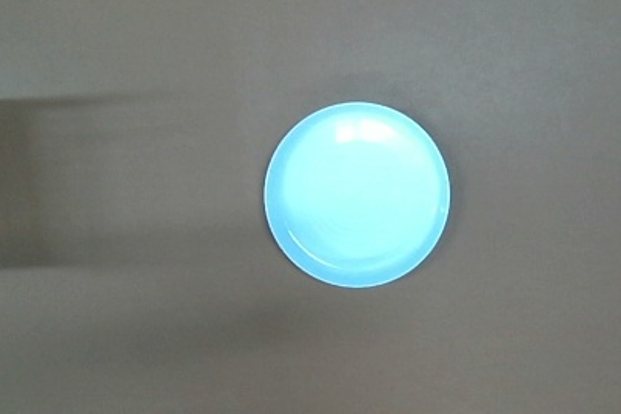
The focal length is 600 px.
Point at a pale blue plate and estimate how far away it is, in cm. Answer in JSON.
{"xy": [356, 176], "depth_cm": 60.5}
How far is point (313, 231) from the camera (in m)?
0.615
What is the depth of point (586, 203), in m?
0.611
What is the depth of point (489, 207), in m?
0.612
